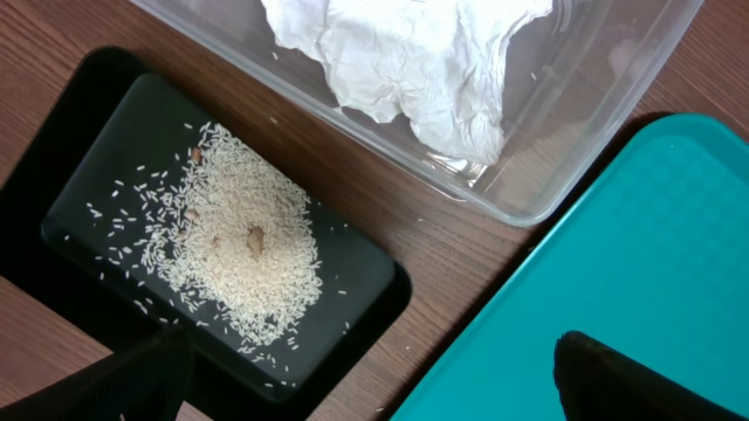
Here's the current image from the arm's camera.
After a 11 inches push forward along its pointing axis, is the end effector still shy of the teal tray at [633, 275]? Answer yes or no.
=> No
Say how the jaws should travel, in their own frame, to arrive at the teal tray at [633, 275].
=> Right 8.3 inches; down 4.3 inches; forward 7.2 inches
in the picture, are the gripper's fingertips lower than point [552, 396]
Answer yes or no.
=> No
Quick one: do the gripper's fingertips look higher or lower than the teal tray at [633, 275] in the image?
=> Lower
